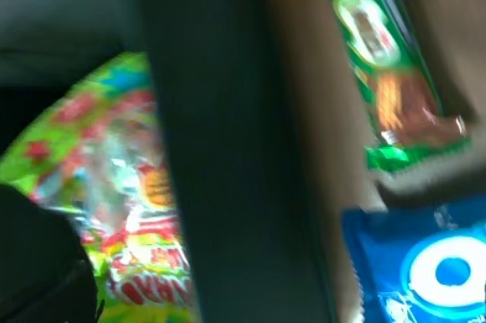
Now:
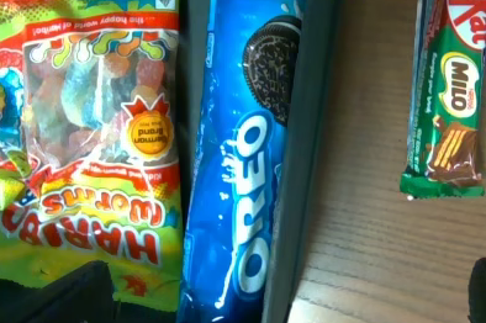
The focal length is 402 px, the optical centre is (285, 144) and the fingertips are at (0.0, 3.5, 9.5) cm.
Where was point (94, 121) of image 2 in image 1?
[128, 187]
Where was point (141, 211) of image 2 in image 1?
[174, 259]
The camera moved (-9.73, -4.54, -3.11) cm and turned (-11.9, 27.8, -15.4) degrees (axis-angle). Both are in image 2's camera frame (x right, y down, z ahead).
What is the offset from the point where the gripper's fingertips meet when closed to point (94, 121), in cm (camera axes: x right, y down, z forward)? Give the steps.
Same point in image 1: (128, 187)
Lens distortion: small
Without the rotation = (128, 187) rotated by (11.9, -27.8, 15.4) degrees = (-178, 5)
Disparity in x = -178 - 94 = -272 px
Pixels from centre = -178 - 285 = -463 px
Depth = (focal length × move right - pixels from centre × move ahead) / disparity = (402 × (-9.73) - (-463) × (-3.11)) / (-272) = (-3911.46 - 1439.93) / (-272) = -5351.39 / (-272) = 19.7 cm
Right of the camera = (x - centre x) × depth / focal length = (94 - 285) × 19.7 / 402 = -9.4 cm
Down from the camera = (y - centre y) × depth / focal length = (121 - 144) × 19.7 / 402 = -1.1 cm
Offset = (right, down, depth) - fingertips = (-9.4, -1.1, 19.7) - (0.0, 3.5, 9.5) = (-9.4, -4.6, 10.2) cm
Would closing now pinch that exact spot? no
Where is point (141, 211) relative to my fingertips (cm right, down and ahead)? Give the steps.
Same point in image 1: (174, 259)
Lens distortion: small
Without the rotation = (174, 259) rotated by (11.9, -27.8, 15.4) degrees = (-108, 120)
Disparity in x = -108 - 141 = -249 px
Pixels from centre = -108 - 285 = -393 px
Depth = (focal length × move right - pixels from centre × move ahead) / disparity = (402 × (-9.73) - (-393) × (-3.11)) / (-249) = (-3911.46 - 1222.23) / (-249) = -5133.69 / (-249) = 20.6 cm
Right of the camera = (x - centre x) × depth / focal length = (141 - 285) × 20.6 / 402 = -7.4 cm
Down from the camera = (y - centre y) × depth / focal length = (211 - 144) × 20.6 / 402 = 3.4 cm
Offset = (right, down, depth) - fingertips = (-7.4, 3.4, 20.6) - (0.0, 3.5, 9.5) = (-7.4, -0.1, 11.1) cm
Would closing now pinch that exact spot? no
